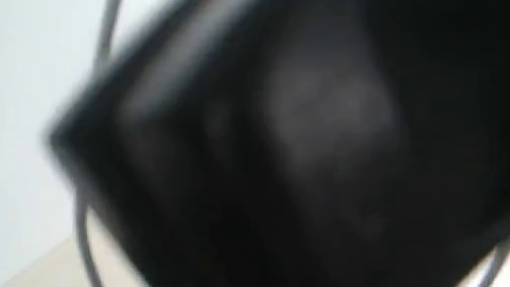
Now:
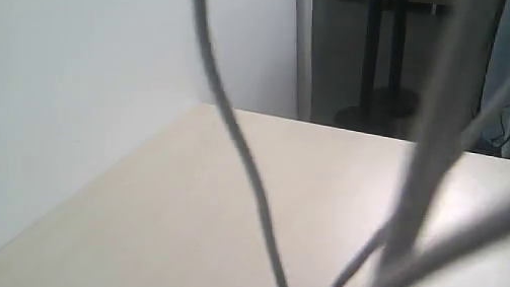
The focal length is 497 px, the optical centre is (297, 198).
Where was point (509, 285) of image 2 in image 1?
out of view
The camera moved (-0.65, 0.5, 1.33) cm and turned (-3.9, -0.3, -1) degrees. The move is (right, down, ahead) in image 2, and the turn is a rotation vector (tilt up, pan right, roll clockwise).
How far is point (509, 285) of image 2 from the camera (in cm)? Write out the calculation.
Same point in image 1: out of view, so can't triangulate
Estimated depth ≈ 64.0 cm
